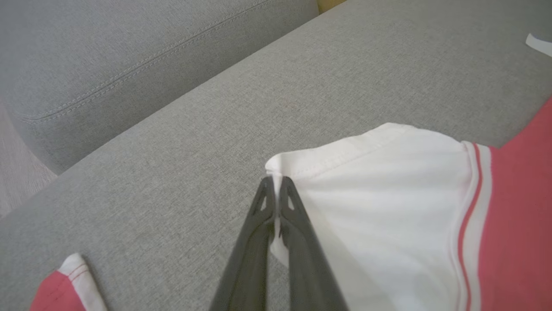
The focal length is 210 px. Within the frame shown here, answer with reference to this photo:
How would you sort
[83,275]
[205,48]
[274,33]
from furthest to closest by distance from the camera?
[274,33]
[205,48]
[83,275]

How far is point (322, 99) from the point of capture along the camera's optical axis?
179mm

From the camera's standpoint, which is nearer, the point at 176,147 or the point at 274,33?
the point at 176,147

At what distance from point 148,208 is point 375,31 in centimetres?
27.8

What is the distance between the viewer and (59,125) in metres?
0.251

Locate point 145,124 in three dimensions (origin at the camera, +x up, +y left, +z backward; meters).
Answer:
(0.039, 0.125, -0.200)

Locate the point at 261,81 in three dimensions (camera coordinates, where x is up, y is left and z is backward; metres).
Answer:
(0.080, 0.014, -0.203)

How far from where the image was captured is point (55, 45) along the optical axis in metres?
0.263

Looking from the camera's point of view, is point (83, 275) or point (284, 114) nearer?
point (83, 275)

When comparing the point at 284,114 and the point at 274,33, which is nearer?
the point at 284,114

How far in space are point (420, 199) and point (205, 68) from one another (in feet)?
1.071

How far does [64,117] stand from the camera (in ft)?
0.823

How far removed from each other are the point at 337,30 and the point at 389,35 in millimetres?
55

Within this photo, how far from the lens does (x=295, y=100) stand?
182 millimetres

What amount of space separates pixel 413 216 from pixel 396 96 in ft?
0.342

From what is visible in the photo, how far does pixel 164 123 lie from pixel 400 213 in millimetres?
200

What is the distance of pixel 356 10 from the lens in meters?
0.259

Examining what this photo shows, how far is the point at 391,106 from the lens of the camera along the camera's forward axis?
0.170 m

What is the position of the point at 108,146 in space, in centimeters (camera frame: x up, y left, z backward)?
(1.7, 15.7, -19.2)

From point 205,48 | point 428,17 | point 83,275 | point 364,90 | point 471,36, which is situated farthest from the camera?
point 205,48

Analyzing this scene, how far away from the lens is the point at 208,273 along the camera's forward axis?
12.1 cm

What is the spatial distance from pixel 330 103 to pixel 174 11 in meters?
0.287

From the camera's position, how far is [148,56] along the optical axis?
28.1cm
